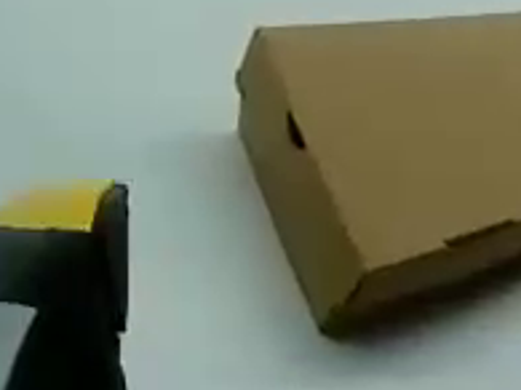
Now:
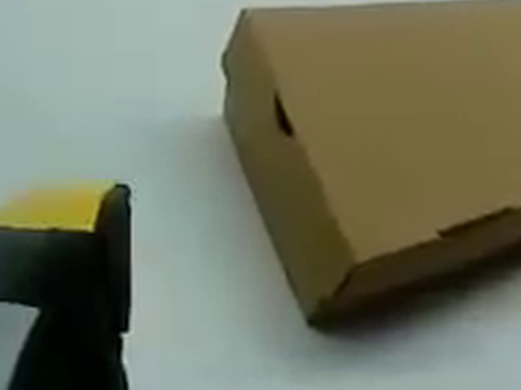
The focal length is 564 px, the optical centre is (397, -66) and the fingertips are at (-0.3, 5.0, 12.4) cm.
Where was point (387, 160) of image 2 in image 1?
[396, 172]
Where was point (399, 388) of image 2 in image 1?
out of view
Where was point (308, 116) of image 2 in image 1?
[320, 130]
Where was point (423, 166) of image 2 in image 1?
[431, 179]
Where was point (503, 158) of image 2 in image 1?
[509, 171]
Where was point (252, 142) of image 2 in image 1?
[266, 158]
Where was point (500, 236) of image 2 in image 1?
[505, 248]
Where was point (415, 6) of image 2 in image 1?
[425, 23]
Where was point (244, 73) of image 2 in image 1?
[258, 90]
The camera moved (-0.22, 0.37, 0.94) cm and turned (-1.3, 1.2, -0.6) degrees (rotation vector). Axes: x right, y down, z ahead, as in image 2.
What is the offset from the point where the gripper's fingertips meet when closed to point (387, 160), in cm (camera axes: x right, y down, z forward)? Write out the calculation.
Match in image 1: (396, 172)
Lens distortion: too large to triangulate
Depth ≈ 23.9 cm
Right of the camera ≈ -0.4 cm
Down from the camera ≈ 10.1 cm
Offset = (right, down, depth) − fingertips = (-0.4, 10.1, 23.9) − (-0.3, 5.0, 12.4) = (-0.1, 5.1, 11.5) cm
If I closed now, would that point be between the fingertips? no
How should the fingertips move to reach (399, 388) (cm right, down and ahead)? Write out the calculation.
Match in image 1: out of view, so can't triangulate
Depth ≈ 21.6 cm
Right of the camera ≈ 0.1 cm
Down from the camera ≈ 22.9 cm
Offset = (right, down, depth) − fingertips = (0.1, 22.9, 21.6) − (-0.3, 5.0, 12.4) = (0.4, 17.9, 9.2) cm
If I closed now, would that point be between the fingertips? no
